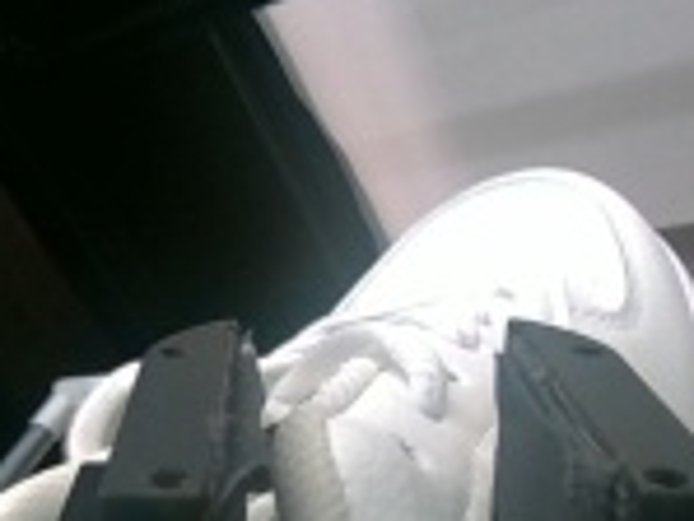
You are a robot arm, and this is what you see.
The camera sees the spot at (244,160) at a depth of 1485 mm.
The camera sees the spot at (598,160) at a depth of 1665 mm.
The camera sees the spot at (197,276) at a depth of 1522 mm.
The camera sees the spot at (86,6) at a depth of 1252 mm.
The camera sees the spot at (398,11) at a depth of 1630 mm.
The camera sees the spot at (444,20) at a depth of 1617 mm.
